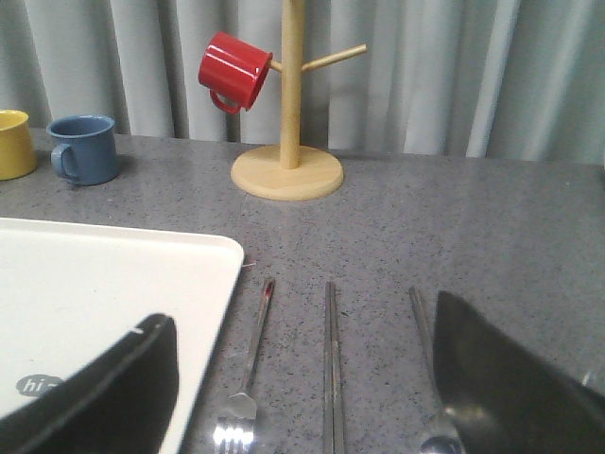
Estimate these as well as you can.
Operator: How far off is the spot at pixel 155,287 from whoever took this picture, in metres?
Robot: 0.413
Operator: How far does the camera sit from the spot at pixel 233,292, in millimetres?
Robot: 414
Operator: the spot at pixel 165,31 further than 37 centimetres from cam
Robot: yes
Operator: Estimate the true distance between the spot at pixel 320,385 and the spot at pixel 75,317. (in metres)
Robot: 0.206
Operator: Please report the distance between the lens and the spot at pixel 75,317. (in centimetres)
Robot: 37.9
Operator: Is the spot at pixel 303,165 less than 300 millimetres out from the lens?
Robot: no
